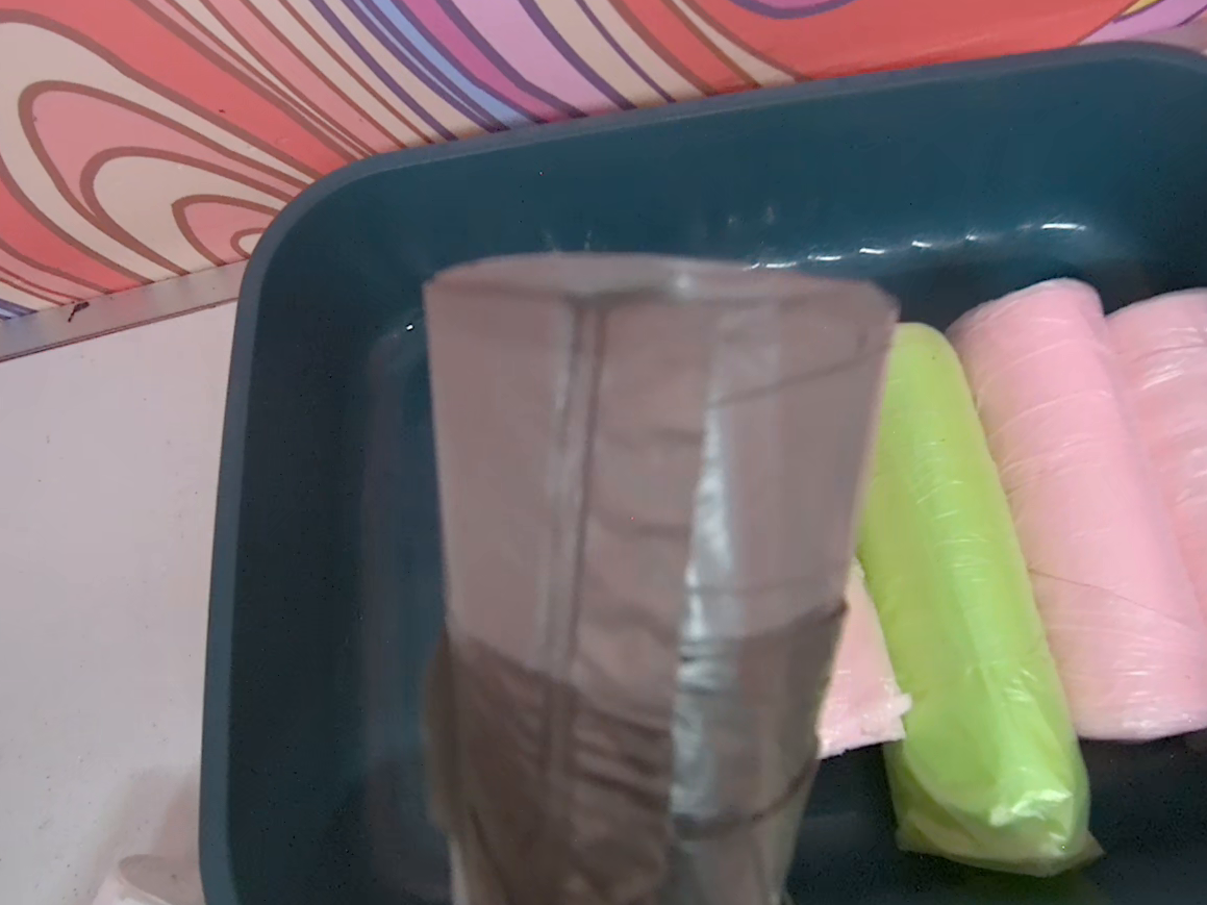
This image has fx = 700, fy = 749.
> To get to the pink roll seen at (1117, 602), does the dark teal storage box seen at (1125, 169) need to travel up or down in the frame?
down
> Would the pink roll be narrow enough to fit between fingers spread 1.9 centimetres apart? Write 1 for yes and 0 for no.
0
